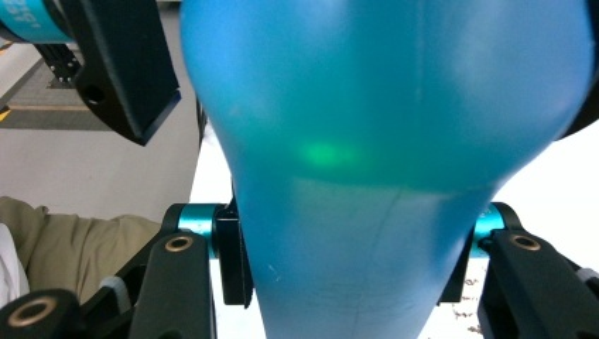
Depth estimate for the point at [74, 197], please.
Roughly 104.3 centimetres.

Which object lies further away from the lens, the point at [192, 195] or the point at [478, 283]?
The point at [192, 195].

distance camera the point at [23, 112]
Roughly 130.0 centimetres.

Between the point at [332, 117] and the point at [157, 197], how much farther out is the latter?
Roughly 100.2 centimetres.

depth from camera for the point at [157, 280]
Roughly 5.7 centimetres.

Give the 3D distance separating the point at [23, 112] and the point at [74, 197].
Roughly 58.8 centimetres.

